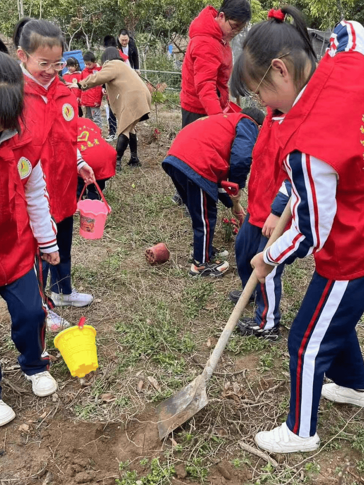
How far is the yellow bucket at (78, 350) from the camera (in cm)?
256.2
